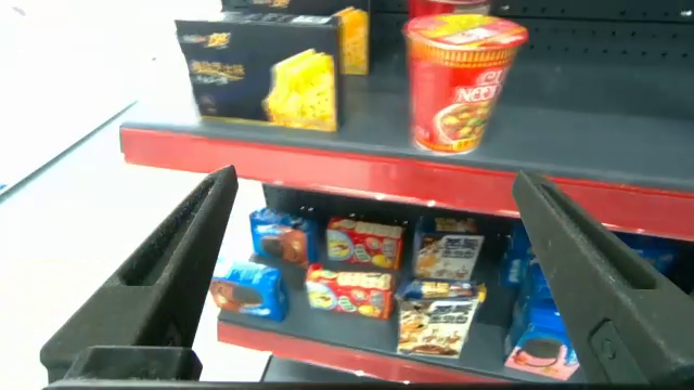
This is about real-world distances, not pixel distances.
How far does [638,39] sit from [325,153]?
469mm

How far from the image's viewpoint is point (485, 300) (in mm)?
663

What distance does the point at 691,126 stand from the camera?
38.1 cm

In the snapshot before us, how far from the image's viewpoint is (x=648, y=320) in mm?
70

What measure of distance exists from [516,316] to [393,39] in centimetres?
48.7

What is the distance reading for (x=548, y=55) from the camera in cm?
51.3

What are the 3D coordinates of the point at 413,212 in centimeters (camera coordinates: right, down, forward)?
(13.3, 2.0, 69.2)

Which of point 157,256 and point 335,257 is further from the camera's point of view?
point 335,257

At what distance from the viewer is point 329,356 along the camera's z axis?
622 millimetres

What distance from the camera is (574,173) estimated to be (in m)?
0.322

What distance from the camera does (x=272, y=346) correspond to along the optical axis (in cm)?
63.9

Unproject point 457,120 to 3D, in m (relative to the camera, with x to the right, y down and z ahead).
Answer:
(0.101, -0.074, 0.319)

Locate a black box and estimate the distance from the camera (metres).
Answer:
(260, 76), 0.356 metres

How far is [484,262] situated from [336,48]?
0.548 m

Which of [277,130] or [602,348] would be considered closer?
[602,348]

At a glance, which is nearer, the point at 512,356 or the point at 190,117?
the point at 190,117

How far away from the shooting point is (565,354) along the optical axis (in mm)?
525

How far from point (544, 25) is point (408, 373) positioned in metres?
0.575

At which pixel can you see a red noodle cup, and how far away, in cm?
(463, 80), 29.2 cm
